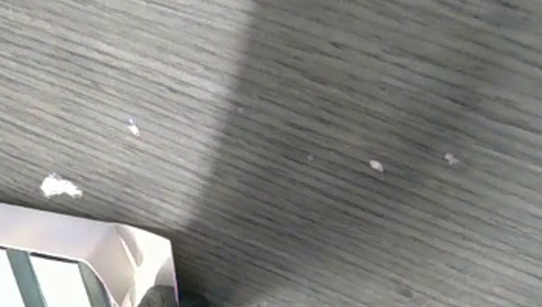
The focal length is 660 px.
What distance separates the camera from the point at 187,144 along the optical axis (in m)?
0.12

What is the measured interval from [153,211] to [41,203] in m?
0.03

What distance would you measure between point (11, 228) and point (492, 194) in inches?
3.78

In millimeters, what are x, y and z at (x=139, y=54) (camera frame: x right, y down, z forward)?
(-23, -17, 115)

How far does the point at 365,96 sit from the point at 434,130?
0.01m

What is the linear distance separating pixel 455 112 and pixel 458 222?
0.02 metres

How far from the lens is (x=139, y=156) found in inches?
5.02

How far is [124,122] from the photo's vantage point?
12.4cm

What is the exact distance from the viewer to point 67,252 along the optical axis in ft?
0.43

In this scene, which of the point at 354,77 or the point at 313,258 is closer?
the point at 354,77

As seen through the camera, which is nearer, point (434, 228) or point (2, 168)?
point (434, 228)

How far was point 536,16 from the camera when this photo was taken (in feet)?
0.31

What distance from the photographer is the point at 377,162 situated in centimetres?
11.4

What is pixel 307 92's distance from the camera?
0.11 meters

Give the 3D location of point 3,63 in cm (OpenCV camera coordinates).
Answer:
(-5.2, -1.8, 12.5)

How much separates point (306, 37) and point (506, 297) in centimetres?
5.9

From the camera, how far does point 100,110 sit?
0.408 feet

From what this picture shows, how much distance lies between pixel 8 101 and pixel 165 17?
4.2 cm

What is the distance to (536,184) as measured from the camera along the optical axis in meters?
0.11

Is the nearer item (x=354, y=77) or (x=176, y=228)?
(x=354, y=77)

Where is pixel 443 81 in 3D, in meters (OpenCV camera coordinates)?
(0.025, -0.010, 0.103)
